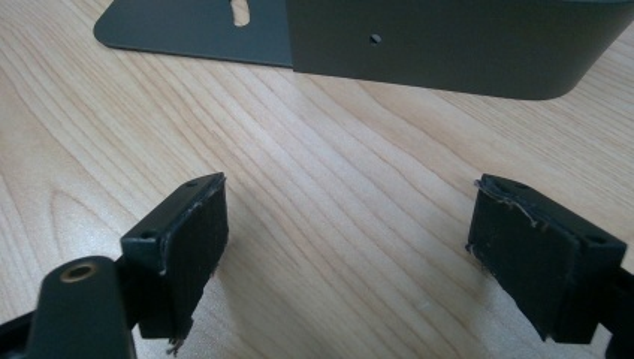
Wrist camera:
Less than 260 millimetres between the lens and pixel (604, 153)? Yes.
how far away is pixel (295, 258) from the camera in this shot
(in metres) ~0.102 metres.
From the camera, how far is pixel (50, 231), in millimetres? ~108 millimetres.
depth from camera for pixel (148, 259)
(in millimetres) ~61 millimetres.
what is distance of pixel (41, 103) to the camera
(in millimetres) ~136 millimetres.
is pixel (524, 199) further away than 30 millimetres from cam Yes.
